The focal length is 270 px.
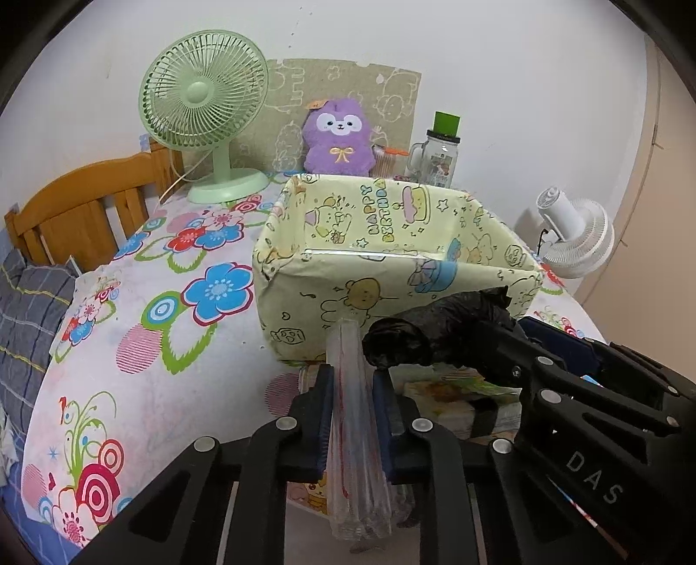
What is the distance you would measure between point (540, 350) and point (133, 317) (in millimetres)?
328

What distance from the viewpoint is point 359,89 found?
452 mm

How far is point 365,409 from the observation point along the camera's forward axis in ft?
0.343

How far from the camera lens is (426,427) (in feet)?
0.248

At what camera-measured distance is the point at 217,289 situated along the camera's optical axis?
0.828ft

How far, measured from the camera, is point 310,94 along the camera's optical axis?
0.447 metres

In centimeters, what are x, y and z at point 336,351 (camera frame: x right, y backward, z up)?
(-0.7, -12.7, -2.3)

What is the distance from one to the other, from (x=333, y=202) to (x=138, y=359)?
0.791 ft

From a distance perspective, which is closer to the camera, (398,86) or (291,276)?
(291,276)

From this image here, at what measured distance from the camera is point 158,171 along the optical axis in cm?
45.1

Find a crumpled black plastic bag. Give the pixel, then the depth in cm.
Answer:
(435, 330), 11.4 cm

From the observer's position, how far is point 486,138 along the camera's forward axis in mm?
549

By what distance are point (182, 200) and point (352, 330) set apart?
0.497 meters

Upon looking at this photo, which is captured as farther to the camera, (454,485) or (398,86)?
(398,86)

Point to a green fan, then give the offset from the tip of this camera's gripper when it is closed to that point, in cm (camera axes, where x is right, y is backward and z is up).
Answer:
(205, 100), offset (-21.0, -12.8, 32.8)

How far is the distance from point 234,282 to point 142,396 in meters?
0.150

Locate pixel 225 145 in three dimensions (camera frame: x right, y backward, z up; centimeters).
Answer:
(-23.3, -39.6, 29.6)

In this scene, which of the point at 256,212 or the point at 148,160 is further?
the point at 148,160

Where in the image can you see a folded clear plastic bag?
(355, 435)

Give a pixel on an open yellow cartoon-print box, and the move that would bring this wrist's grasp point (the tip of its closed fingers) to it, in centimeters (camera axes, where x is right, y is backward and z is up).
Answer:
[348,300], offset (-0.1, -2.0, 3.7)

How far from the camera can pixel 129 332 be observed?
0.643 feet

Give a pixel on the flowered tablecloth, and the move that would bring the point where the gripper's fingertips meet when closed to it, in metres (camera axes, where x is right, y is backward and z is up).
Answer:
(174, 304), offset (-0.179, -0.100, 0.034)

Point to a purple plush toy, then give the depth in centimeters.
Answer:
(339, 139), 43.6 centimeters
